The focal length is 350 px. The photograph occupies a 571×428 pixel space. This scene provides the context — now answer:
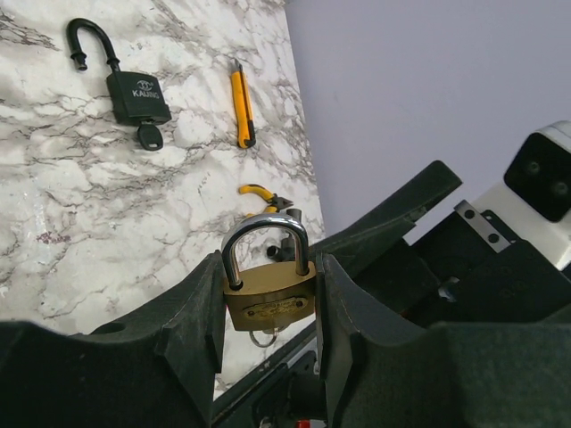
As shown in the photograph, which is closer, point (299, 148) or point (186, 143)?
point (186, 143)

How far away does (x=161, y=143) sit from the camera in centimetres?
37.3

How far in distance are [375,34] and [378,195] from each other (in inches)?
13.73

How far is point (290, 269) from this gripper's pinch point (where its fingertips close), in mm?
14

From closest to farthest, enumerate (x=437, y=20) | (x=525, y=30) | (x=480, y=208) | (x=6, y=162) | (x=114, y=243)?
(x=480, y=208)
(x=6, y=162)
(x=114, y=243)
(x=525, y=30)
(x=437, y=20)

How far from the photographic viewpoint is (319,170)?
2.683 ft

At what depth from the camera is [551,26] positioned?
0.612 meters

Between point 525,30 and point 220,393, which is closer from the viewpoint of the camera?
point 220,393

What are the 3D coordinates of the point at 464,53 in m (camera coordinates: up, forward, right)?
(0.320, 0.674, 0.342)

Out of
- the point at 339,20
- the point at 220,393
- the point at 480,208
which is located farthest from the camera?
the point at 339,20

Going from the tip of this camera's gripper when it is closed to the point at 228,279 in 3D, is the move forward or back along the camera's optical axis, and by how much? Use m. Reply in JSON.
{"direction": "back", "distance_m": 0.019}

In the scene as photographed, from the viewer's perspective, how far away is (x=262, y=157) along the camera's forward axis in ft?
1.975

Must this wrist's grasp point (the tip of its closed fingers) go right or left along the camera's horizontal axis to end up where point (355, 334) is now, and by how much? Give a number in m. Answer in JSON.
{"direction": "right", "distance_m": 0.019}

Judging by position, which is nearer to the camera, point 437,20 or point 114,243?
point 114,243

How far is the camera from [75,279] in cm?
28.9

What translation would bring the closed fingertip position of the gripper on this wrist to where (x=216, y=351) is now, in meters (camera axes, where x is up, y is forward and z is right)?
(-0.022, -0.043, -0.015)

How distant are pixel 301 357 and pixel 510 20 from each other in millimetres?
718

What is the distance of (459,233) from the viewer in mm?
208

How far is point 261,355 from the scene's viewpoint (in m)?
0.504

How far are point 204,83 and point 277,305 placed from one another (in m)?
0.439

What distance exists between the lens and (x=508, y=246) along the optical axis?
0.175m

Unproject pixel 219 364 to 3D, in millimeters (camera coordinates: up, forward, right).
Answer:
(-47, 112, -22)

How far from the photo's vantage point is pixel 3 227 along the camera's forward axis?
0.250 meters

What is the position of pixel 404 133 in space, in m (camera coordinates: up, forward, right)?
(0.178, 0.730, 0.243)

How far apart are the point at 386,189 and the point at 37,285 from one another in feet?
2.106

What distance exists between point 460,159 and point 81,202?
0.657 metres

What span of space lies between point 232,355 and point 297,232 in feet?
1.241
